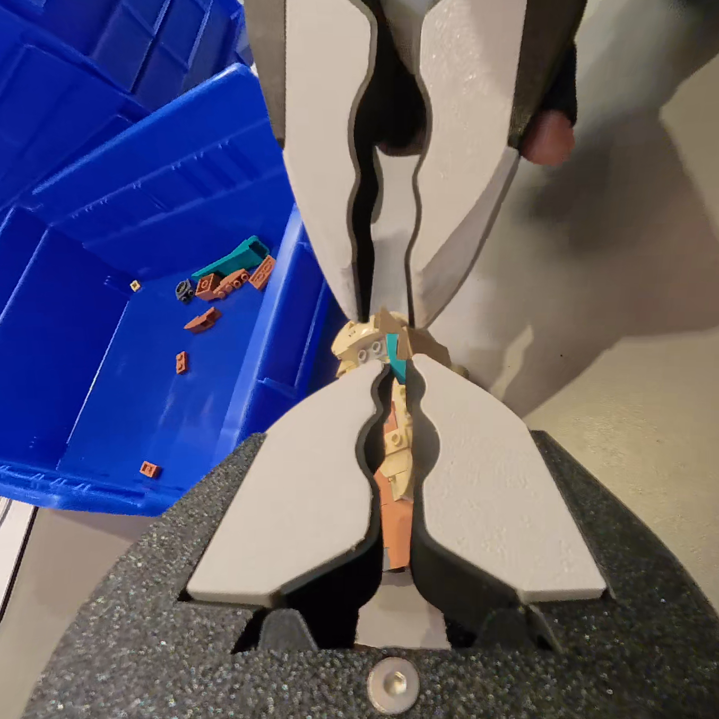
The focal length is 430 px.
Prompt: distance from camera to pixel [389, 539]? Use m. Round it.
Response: I'd say 0.16 m.

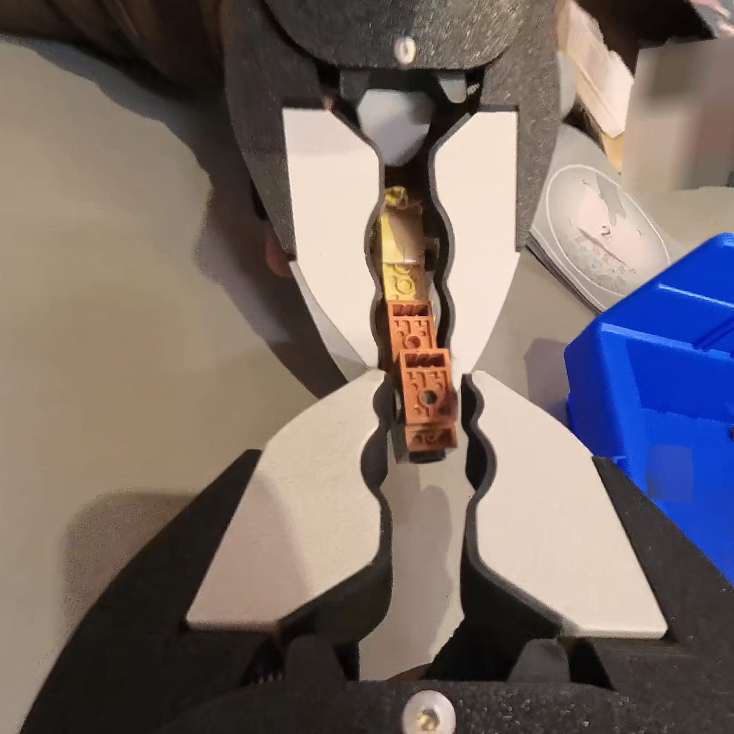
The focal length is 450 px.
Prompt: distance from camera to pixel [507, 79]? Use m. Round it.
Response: I'd say 0.14 m.

